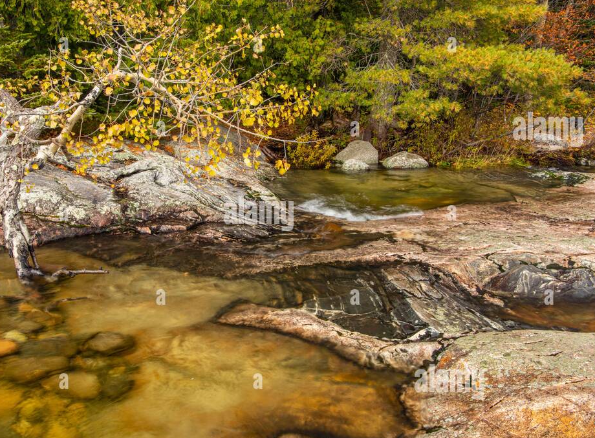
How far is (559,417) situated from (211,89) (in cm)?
589

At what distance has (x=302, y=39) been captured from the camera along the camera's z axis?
15.2 m

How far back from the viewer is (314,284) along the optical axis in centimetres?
677

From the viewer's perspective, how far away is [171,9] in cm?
715

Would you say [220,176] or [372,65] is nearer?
[220,176]

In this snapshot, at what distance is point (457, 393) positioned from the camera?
14.6ft

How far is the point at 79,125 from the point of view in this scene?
12.9 metres

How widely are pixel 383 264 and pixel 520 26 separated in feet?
56.1

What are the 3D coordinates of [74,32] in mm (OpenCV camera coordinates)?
(-6404, -5331, 12721)

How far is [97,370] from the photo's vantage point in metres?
4.56

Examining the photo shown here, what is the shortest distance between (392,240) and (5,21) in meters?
12.5

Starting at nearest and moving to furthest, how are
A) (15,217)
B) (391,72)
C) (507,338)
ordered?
(507,338)
(15,217)
(391,72)

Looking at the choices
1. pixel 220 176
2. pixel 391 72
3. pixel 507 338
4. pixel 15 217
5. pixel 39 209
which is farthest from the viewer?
pixel 391 72

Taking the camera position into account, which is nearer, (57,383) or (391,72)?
(57,383)

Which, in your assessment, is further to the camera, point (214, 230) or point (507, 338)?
point (214, 230)

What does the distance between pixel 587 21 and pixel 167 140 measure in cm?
2299

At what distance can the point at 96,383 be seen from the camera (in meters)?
4.35

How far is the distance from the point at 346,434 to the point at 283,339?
62.6 inches

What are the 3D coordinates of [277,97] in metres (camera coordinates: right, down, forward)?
(-0.90, -5.21, 19.74)

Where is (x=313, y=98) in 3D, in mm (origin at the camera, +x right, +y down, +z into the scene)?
(499, -4101, 15822)

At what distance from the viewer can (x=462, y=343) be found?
5221mm

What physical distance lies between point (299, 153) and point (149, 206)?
302 inches

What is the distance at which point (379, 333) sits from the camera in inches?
218
